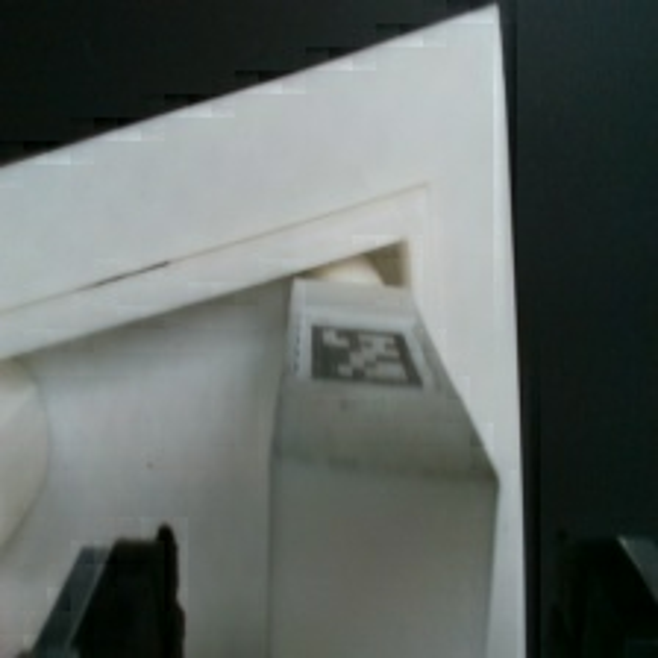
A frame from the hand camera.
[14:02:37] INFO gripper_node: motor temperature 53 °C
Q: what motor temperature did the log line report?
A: the log line reported 53 °c.
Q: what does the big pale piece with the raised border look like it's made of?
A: white plastic, by the look of it
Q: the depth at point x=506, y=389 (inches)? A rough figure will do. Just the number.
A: 5
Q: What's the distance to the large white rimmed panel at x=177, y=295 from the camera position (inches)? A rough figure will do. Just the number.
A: 5
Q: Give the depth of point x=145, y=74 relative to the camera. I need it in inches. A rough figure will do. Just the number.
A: 5
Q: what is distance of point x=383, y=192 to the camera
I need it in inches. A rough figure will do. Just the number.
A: 5
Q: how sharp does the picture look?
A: it's pretty soft and a bit blurry, with some blocky compression marks.
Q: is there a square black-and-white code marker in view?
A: yes, there is
